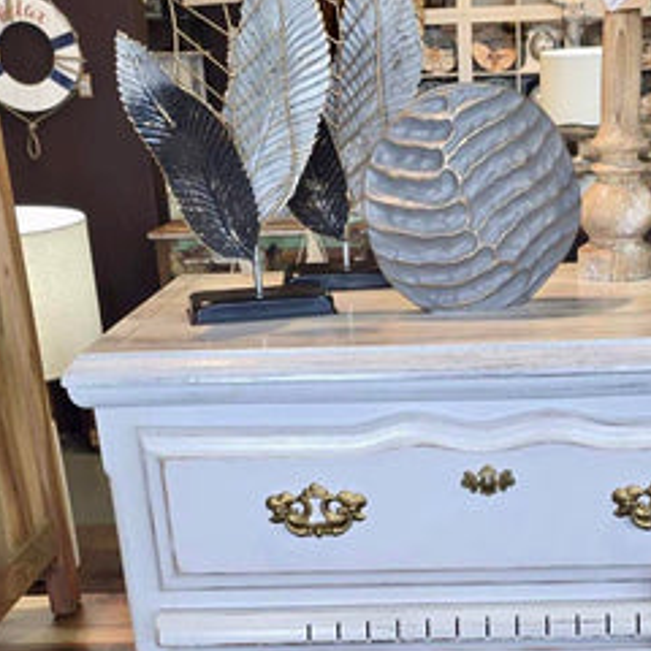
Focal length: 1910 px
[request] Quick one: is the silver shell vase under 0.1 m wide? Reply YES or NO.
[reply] NO.
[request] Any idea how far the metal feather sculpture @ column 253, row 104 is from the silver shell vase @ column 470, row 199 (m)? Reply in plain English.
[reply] 0.31 m or so.
